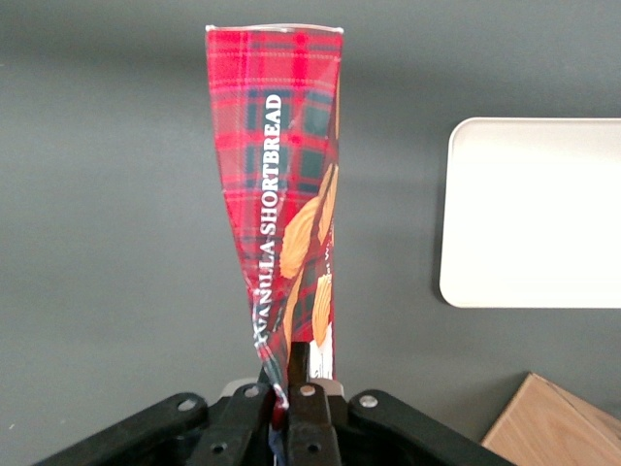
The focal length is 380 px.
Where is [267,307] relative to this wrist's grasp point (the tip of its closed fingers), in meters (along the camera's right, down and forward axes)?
(-0.002, -0.031, -0.049)

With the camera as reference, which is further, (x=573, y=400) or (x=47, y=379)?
(x=47, y=379)

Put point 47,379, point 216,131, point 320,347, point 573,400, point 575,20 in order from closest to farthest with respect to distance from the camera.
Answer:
point 216,131, point 320,347, point 575,20, point 573,400, point 47,379

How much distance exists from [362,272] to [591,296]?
0.337 meters

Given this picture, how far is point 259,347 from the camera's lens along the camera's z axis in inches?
4.79

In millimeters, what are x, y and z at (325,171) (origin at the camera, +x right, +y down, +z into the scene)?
(4, -21, 117)

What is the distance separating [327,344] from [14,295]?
602 mm

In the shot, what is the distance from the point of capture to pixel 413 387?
1.904 feet

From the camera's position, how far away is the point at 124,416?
0.598m

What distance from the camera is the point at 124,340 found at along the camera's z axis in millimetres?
573

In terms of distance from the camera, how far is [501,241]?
21.01 inches

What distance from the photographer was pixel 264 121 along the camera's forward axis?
10.8 cm

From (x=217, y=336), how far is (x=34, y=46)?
0.467 metres

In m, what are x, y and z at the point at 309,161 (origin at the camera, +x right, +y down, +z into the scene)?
(-0.001, -0.023, 0.111)

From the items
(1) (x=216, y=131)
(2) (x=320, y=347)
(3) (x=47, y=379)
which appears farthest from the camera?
(3) (x=47, y=379)

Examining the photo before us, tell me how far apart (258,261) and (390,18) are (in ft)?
1.603

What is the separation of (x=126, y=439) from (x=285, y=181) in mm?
79

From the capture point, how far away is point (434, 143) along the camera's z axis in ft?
1.683

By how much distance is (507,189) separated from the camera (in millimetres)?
521

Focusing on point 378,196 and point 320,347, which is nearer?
point 320,347

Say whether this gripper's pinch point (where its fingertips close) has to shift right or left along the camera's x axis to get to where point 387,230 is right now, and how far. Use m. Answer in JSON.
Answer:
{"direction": "right", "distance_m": 0.118}

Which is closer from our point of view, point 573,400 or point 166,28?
point 166,28

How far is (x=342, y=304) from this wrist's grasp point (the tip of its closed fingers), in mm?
400

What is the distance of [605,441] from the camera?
43.5 centimetres

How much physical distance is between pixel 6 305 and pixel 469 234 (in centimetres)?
69.3

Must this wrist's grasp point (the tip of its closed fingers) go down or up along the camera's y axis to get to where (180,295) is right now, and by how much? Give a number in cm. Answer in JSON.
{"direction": "down", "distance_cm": 3.3}

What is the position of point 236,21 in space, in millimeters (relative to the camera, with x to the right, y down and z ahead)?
(-101, -283, 489)
